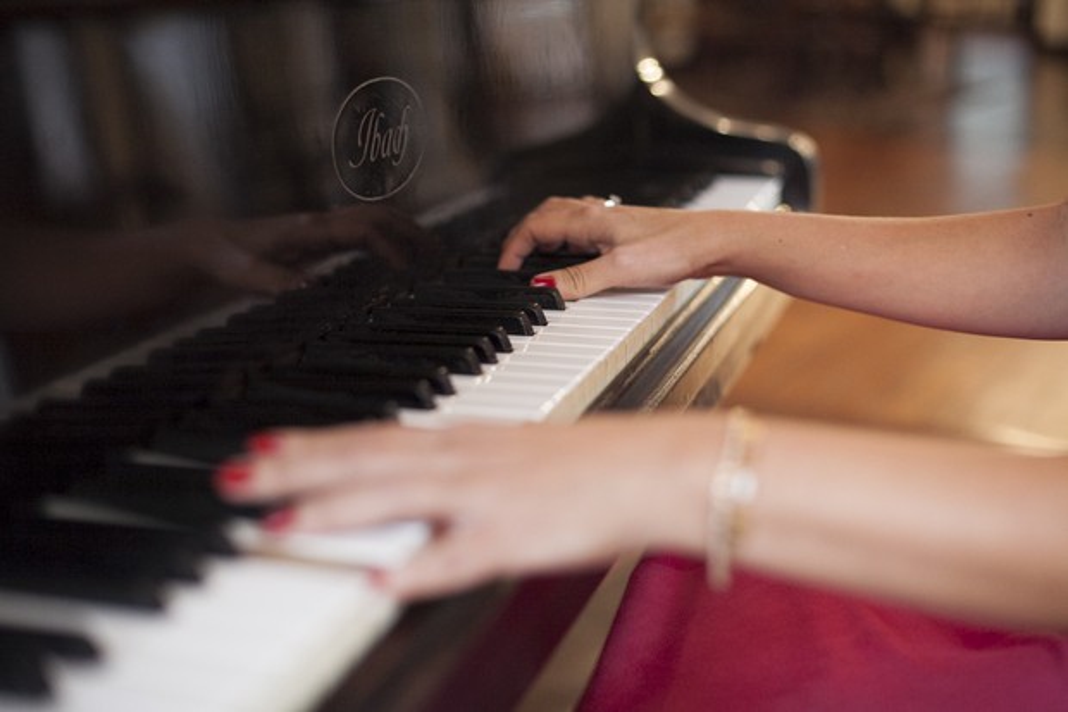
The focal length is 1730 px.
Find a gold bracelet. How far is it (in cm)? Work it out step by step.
Position in the image: (731, 495)
Opposite edges: (715, 588), (745, 411)
Apparent span = sqrt((745 - 715)**2 + (588 - 411)**2) = 180 px
Actual span ~ 5.5 cm
Depth = focal length * actual span / apparent span = 1730 * 5.5 / 180 = 52.9 cm
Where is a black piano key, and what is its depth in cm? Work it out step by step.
Position in the image: (245, 423)
Opposite edges: (150, 442), (395, 404)
Apparent span = sqrt((395 - 150)**2 + (442 - 404)**2) = 248 px
Actual span ~ 8.5 cm
Depth = focal length * actual span / apparent span = 1730 * 8.5 / 248 = 59.3 cm
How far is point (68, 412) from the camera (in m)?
0.570
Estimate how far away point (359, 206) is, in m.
0.725
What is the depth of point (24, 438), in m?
0.559
